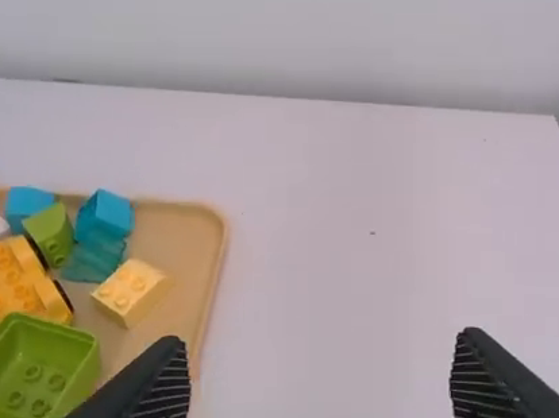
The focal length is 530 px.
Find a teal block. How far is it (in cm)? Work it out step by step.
Pixel: (91, 255)
Edge pixels: (68, 262), (122, 262)
Size in the image = 122 − 68 = 54 px
Real size ≈ 4.1 cm
Distance = focal length × real size / size in the image = 530 × 4.1 / 54 = 40.2 cm
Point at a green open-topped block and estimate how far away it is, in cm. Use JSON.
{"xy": [22, 375], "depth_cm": 31.4}
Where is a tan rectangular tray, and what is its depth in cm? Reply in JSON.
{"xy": [185, 247], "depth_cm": 41.5}
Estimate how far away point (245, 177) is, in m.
0.478
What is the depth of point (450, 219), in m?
0.449
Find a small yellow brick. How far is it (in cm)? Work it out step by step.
Pixel: (127, 290)
Edge pixels: (108, 313), (154, 267)
Size in the image = √((154 − 108)² + (313 − 267)²) = 65 px
Real size ≈ 4.3 cm
Distance = focal length × real size / size in the image = 530 × 4.3 / 65 = 35.1 cm
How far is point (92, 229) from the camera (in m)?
0.400
